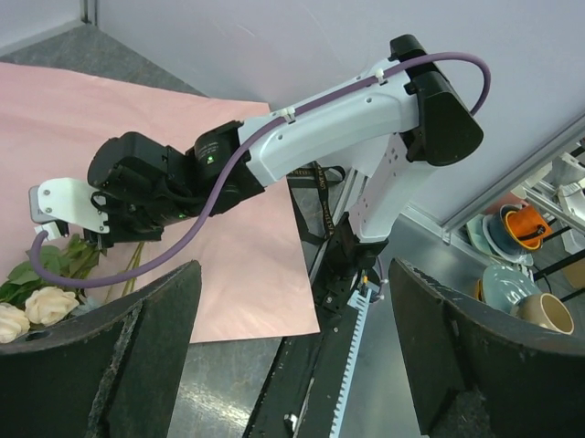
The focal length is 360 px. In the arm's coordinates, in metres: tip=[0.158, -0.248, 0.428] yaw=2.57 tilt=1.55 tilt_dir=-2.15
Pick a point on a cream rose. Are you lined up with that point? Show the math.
Cream rose: pixel (47, 306)
Spot straight below the gripper: (171, 424)
Gap right in the image ≈ -0.164 m
Gap up in the image ≈ 0.093 m
Image right, in the arm's axes = (cos(yaw), sin(yaw)) = (cos(2.57), sin(2.57)) = (-0.841, 0.541)
Image up, in the arm's axes = (-sin(yaw), cos(yaw)) = (-0.541, -0.841)
Move = gap right * image right + gap up * image up = -0.164 * (-0.841, 0.541) + 0.093 * (-0.541, -0.841) = (0.088, -0.167) m
New position = tip + move = (0.158, -0.248) + (0.088, -0.167) = (0.246, -0.415) m
Length of the move = sqrt(0.088^2 + (-0.167)^2) = 0.189 m
Lined up (within 0.02 m)? 0.189 >= 0.02, so no
